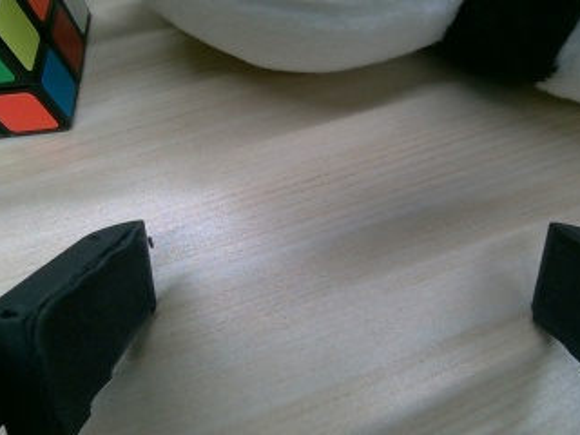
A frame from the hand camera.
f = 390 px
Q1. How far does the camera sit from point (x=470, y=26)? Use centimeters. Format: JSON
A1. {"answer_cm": 9.6}

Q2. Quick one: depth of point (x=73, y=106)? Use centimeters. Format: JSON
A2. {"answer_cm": 12.5}

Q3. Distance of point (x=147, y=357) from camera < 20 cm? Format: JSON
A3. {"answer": true}

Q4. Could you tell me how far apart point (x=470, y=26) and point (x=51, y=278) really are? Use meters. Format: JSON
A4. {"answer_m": 0.106}

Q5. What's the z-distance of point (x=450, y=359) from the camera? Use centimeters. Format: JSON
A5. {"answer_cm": 9.1}

